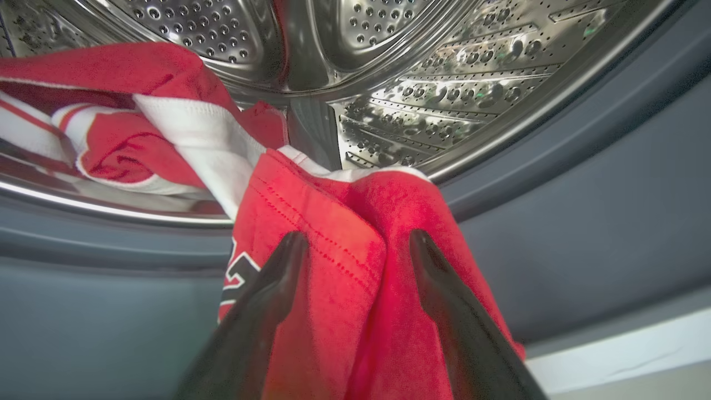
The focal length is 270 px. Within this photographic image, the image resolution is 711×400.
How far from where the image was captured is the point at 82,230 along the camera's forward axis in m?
0.130

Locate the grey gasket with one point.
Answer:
(583, 194)

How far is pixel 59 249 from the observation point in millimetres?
125
